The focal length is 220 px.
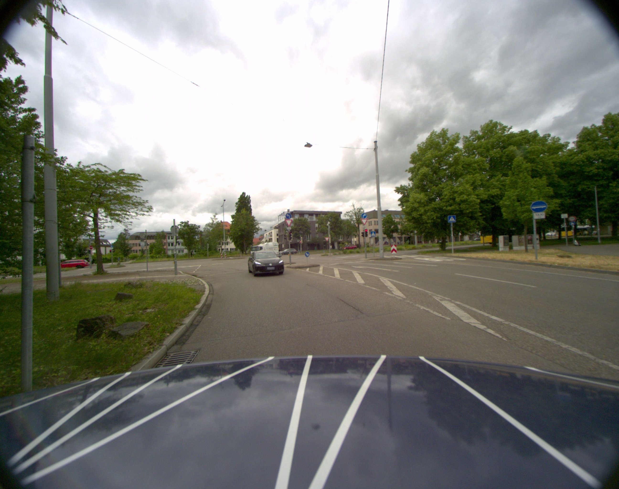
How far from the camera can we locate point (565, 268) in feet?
30.2

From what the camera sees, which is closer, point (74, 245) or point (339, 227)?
point (74, 245)

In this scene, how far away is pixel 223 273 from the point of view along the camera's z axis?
59.1ft

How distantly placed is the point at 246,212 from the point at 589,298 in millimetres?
54042

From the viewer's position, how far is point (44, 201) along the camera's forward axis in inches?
261

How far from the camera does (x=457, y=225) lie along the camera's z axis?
23379 mm

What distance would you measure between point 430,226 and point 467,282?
55.7 feet

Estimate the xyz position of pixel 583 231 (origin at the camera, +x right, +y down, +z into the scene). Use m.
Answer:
(69.29, -3.99, 55.18)

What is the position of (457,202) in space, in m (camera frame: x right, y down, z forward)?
(14.98, -4.50, 22.21)

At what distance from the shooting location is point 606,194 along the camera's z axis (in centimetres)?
2346

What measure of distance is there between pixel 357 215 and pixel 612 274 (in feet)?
159

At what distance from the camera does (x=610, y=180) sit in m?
23.4

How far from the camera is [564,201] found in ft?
84.3

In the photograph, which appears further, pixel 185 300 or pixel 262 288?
pixel 262 288

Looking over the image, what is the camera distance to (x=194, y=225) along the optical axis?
51533 mm

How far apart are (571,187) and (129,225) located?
1885 inches

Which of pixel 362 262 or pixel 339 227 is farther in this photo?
pixel 339 227

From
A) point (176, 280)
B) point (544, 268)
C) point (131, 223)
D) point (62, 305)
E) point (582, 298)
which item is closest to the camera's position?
point (582, 298)

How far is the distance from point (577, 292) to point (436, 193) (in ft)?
65.0

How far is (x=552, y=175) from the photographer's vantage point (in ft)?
81.5

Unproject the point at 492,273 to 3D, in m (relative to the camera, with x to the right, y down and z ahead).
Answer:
(8.00, 1.19, 9.56)

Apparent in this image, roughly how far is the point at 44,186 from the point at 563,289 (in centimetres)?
1785

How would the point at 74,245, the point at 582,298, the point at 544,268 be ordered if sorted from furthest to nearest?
the point at 544,268, the point at 74,245, the point at 582,298
